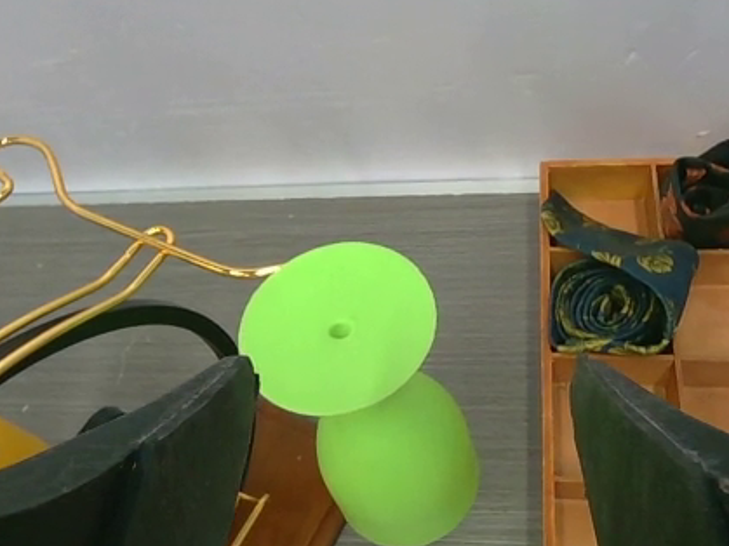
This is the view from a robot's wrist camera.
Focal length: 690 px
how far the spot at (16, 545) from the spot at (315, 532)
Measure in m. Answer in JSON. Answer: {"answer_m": 0.422}
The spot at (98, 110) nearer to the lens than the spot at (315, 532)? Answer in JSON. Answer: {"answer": false}
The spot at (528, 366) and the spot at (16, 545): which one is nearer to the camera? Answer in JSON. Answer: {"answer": "spot at (16, 545)"}
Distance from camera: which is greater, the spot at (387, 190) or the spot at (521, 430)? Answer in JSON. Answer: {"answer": "spot at (387, 190)"}
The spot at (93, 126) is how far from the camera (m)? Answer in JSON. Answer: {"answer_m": 0.633}
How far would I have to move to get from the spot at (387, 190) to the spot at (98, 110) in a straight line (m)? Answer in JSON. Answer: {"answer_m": 0.260}
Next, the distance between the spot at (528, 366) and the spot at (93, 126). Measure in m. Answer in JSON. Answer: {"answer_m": 0.436}
